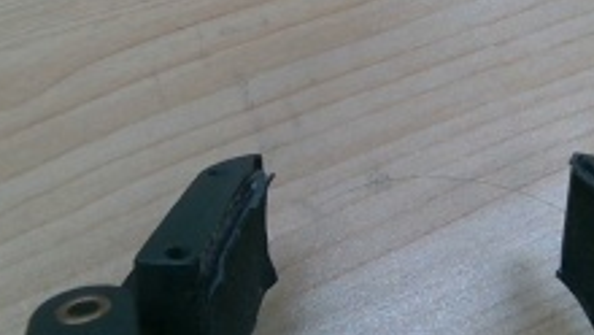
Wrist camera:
The distance between the lens and the spot at pixel [546, 293] is 11.2 centimeters.
Seen from the camera, the spot at pixel [152, 22] lies further off than the spot at pixel [500, 206] by about 3.6 centimeters.
Between the spot at pixel [446, 1] and the spot at pixel [363, 212], the one that comes first in depth is the spot at pixel [363, 212].
